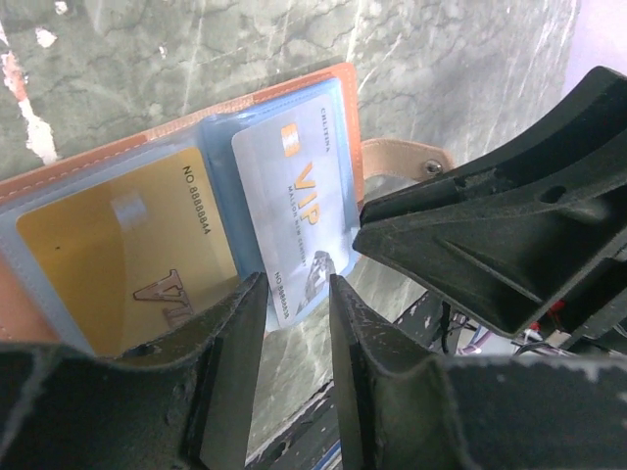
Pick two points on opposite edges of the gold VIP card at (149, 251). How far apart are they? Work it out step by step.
Physical size ≈ 5.2 cm
Edges: (56, 290), (221, 223)
Size in pixels = √((221 − 56)² + (290 − 223)²) = 178 px
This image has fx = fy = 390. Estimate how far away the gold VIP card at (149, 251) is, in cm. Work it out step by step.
Depth = focal length × physical size ÷ size in pixels = 390 × 5.2 ÷ 178 = 11.4 cm
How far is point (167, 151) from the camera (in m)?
0.116
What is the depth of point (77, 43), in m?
0.099
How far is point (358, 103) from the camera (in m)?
0.191
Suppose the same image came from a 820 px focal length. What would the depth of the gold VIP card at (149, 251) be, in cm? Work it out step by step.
Depth = focal length × physical size ÷ size in pixels = 820 × 5.2 ÷ 178 = 24.0 cm
